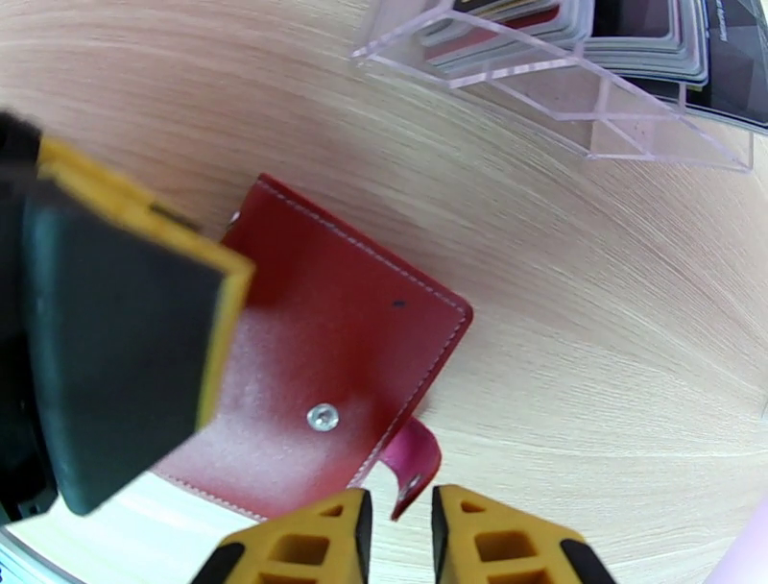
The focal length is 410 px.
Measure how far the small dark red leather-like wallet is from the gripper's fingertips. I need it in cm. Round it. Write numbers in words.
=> five centimetres
